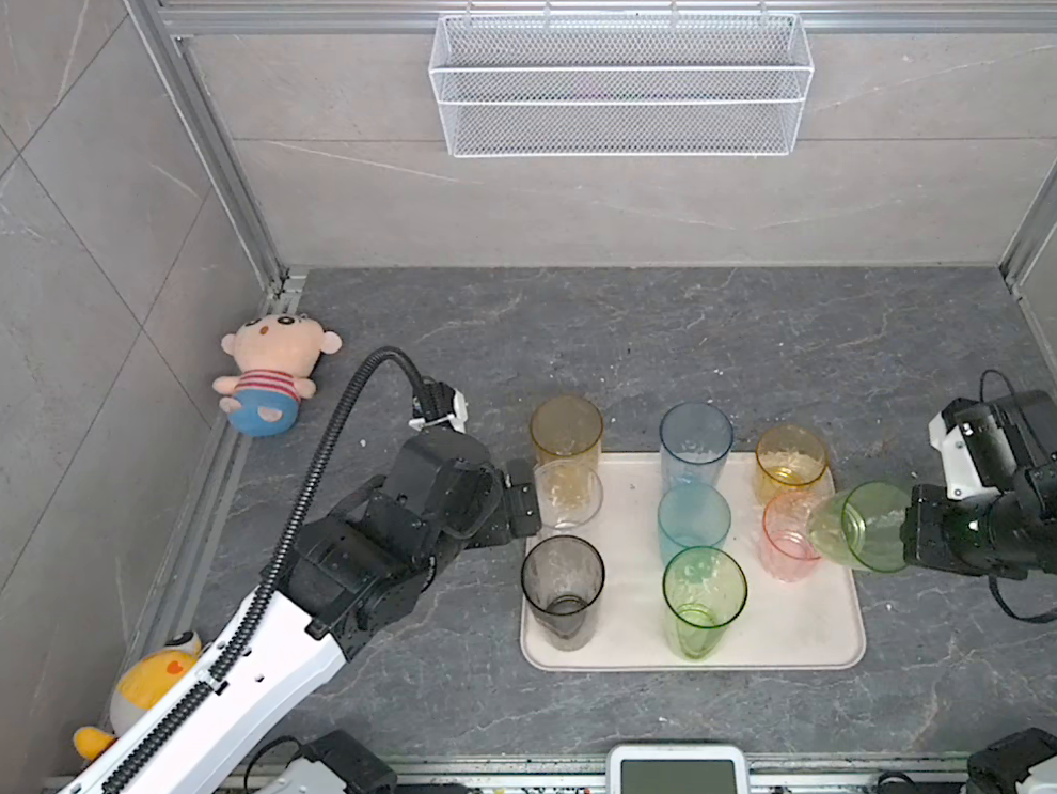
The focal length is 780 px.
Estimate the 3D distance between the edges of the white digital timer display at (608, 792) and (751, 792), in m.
0.14
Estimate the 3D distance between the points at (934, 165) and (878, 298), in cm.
21.2
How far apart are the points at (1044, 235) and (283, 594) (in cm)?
117.2
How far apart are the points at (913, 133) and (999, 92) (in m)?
0.12
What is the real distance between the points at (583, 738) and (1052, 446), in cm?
54.5
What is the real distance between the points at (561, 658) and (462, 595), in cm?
13.9
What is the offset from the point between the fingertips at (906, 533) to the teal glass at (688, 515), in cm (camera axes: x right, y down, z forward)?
-18.7, 3.3, 22.0
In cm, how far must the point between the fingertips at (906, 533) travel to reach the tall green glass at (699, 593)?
20.7
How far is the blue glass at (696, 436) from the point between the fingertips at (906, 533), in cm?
23.6
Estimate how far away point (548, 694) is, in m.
0.83
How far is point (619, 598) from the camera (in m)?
0.89
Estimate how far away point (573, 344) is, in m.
1.15
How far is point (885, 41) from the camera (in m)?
0.99
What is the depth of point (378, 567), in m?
0.51
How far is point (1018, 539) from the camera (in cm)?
56.0
